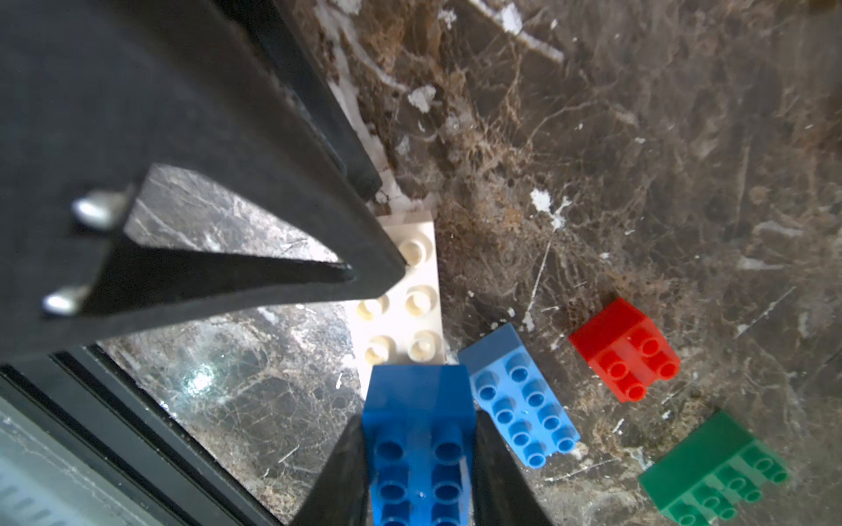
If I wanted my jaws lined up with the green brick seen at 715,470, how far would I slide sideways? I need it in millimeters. 161 mm right.
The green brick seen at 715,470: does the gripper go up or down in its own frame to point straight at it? Down.
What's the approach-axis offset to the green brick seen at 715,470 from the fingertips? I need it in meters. ~0.036 m.
